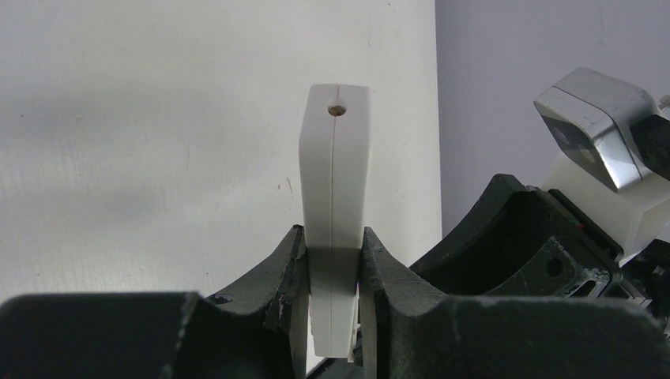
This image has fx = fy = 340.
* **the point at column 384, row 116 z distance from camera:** 55.5 centimeters
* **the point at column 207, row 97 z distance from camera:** 29.1 centimeters
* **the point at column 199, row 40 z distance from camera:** 28.1 centimeters
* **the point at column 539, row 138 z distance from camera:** 69.4 centimeters
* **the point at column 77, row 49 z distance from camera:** 21.2 centimeters
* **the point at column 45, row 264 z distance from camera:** 20.4 centimeters
